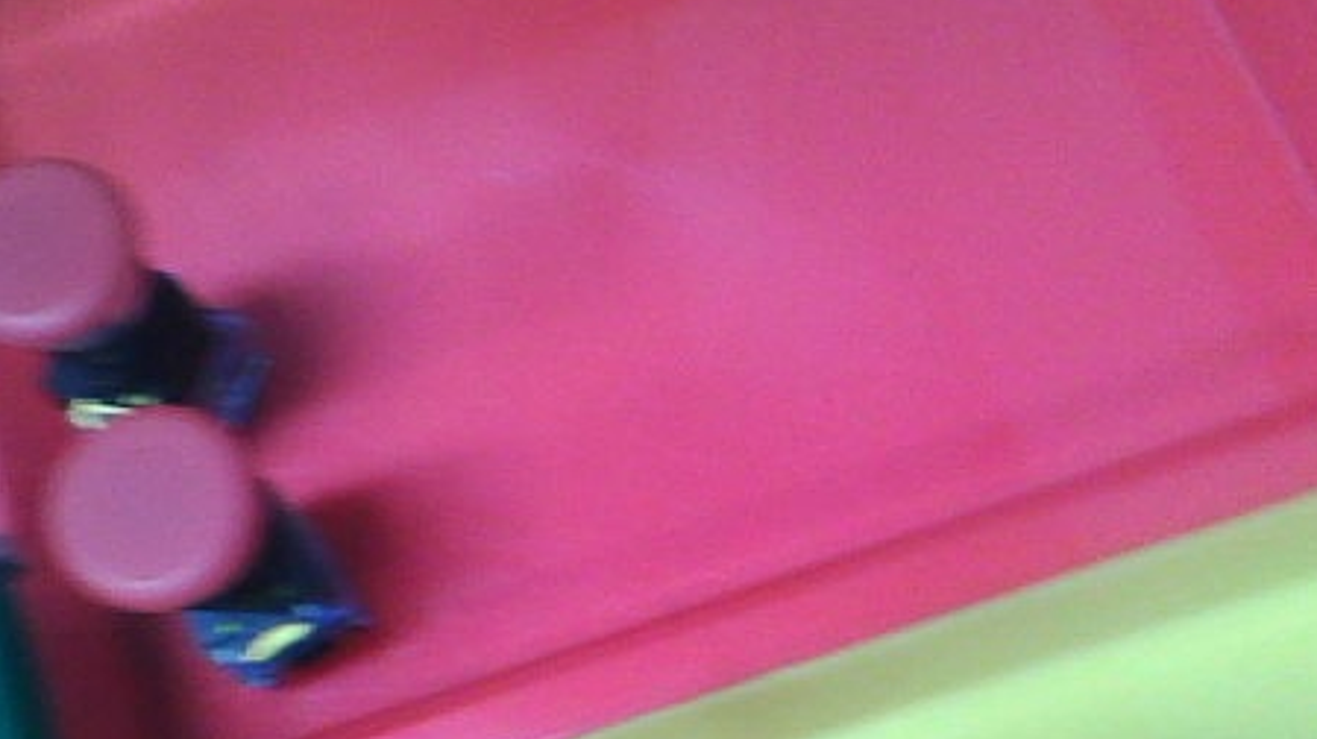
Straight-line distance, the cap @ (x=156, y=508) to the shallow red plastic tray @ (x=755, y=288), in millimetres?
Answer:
Around 153 millimeters, point to point.
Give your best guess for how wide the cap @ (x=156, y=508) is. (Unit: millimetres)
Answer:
Best guess: 38 millimeters.
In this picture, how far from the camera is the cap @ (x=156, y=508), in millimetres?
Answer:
Somewhere near 255 millimeters.
